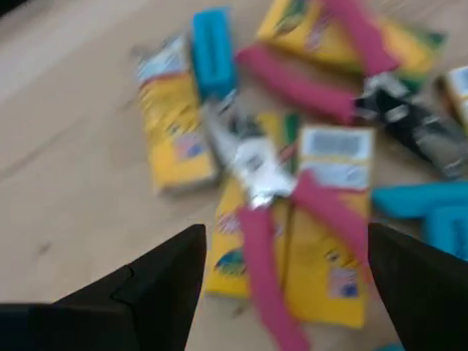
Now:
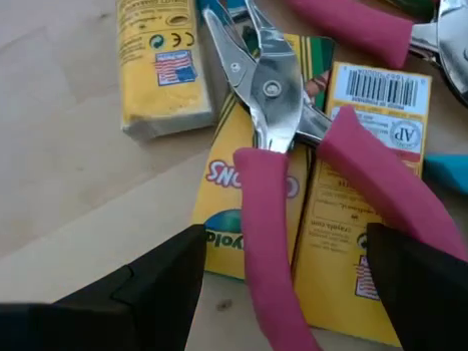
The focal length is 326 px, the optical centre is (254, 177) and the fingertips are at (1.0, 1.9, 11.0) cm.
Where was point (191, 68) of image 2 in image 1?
[199, 145]
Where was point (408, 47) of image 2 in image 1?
[351, 114]
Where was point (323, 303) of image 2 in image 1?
[306, 302]
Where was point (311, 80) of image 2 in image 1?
[285, 148]
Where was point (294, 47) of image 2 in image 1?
[268, 125]
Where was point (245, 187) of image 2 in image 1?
[244, 231]
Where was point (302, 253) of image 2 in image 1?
[290, 270]
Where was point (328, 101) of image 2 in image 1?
[297, 159]
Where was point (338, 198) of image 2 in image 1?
[312, 228]
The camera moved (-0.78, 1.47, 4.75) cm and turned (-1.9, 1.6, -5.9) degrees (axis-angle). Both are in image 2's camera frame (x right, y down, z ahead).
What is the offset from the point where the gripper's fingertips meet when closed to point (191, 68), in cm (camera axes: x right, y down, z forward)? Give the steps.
Match in image 1: (199, 145)
Lens distortion: small
Corrected for the turn = (199, 145) rotated by (1.9, -1.6, 5.9) degrees = (194, 128)
Shift in y = 128 - 68 = 60 px
Pixels from centre = 128 - 177 = -49 px
Depth = (focal length * move down - pixels from centre * move ahead) / shift = (326 * 1.47 - (-49) * 4.75) / 60 = (479.22 - (-232.75)) / 60 = 711.97 / 60 = 11.9 cm
Right of the camera = (x - centre x) * depth / focal length = (191 - 254) * 11.9 / 326 = -2.3 cm
Down from the camera = (y - centre y) * depth / focal length = (68 - 177) * 11.9 / 326 = -4.0 cm
From the fingertips = (right, down, depth) - fingertips = (-2.3, -4.0, 11.9) - (1.0, 1.9, 11.0) = (-3.3, -5.9, 0.9) cm
If I closed now, would that point be between the fingertips? no
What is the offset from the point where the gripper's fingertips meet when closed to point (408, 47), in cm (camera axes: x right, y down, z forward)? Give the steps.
Match in image 1: (351, 114)
Lens distortion: small
Corrected for the turn = (351, 114) rotated by (1.9, -1.6, 5.9) degrees = (348, 113)
Shift in y = 113 - 47 = 66 px
Pixels from centre = 113 - 177 = -64 px
Depth = (focal length * move down - pixels from centre * move ahead) / shift = (326 * 1.47 - (-64) * 4.75) / 66 = (479.22 - (-304)) / 66 = 783.22 / 66 = 11.9 cm
Right of the camera = (x - centre x) * depth / focal length = (408 - 254) * 11.9 / 326 = 5.6 cm
Down from the camera = (y - centre y) * depth / focal length = (47 - 177) * 11.9 / 326 = -4.7 cm
From the fingertips = (right, down, depth) - fingertips = (5.6, -4.7, 11.9) - (1.0, 1.9, 11.0) = (4.6, -6.6, 0.9) cm
If I closed now, would that point be between the fingertips? no
